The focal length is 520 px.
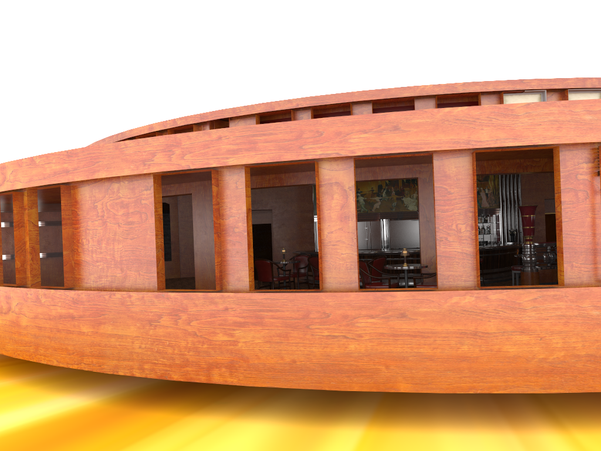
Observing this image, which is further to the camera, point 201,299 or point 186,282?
point 186,282

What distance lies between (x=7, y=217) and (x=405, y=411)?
11.3m

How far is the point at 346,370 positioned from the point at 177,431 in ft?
6.63

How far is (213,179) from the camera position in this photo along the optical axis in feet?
20.2

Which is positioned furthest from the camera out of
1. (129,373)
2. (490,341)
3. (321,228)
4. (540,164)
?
(540,164)

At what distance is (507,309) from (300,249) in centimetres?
1216

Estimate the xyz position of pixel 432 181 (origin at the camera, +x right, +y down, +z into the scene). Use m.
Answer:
(2.03, -0.80, 8.04)

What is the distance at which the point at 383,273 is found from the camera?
26.5 ft

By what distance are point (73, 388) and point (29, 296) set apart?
1498 millimetres

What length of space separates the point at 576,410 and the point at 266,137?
473 centimetres

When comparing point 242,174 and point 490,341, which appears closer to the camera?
point 490,341

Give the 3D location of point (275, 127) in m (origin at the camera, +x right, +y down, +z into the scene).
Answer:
(-0.28, -1.17, 5.80)

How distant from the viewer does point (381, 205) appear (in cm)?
1751

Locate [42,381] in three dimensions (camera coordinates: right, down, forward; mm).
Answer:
(-4005, 2317, 8081)

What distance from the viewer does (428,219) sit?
805 centimetres

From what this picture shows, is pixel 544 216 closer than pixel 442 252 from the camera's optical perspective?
No

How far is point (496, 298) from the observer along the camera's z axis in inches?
211

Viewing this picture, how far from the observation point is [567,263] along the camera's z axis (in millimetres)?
5485

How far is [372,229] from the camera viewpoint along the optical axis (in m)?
17.7

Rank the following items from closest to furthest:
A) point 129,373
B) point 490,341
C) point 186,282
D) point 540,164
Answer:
1. point 490,341
2. point 129,373
3. point 540,164
4. point 186,282

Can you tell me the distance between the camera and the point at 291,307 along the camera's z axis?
5780 mm

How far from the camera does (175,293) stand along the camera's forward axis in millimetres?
6258

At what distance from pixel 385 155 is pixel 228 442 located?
345cm
